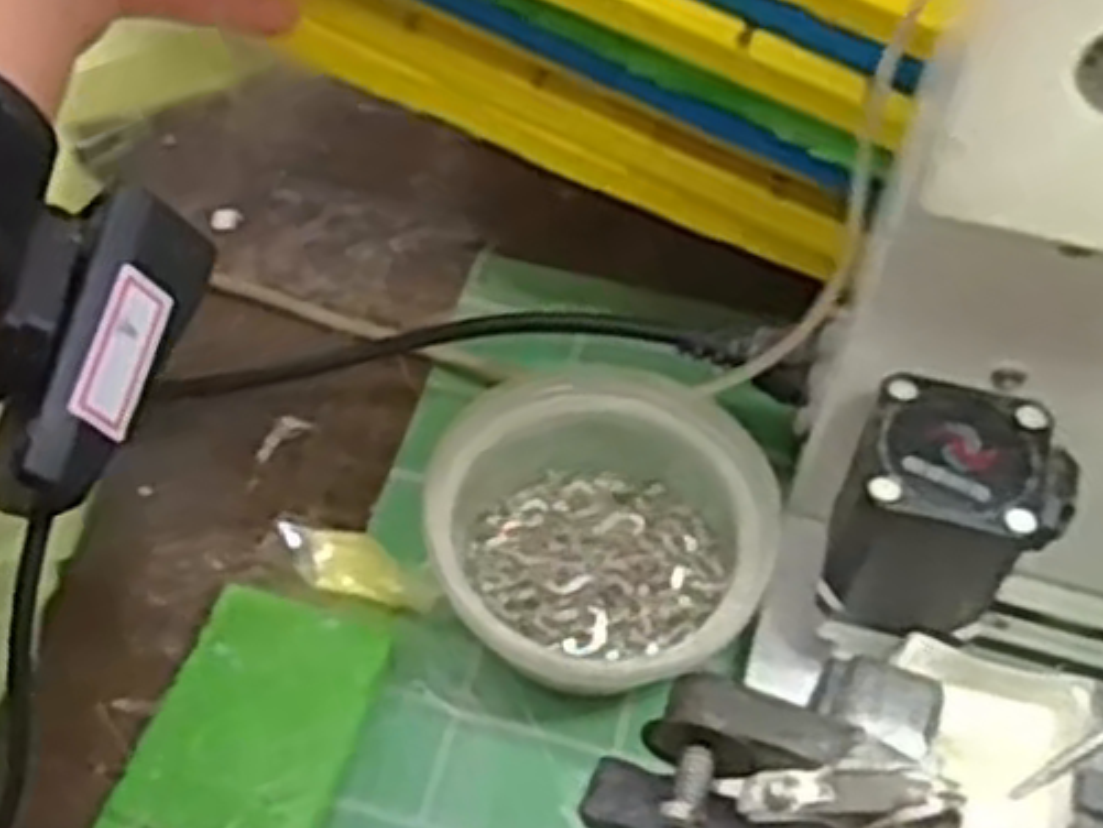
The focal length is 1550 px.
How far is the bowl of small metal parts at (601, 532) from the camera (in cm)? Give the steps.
Endpoints: (420, 523), (782, 523)
True span ≈ 10.9 cm
Span in the image = 782 - 420 = 362 px
Distance = focal length · true span / span in the image = 1550 · 10.9 / 362 = 46.7 cm
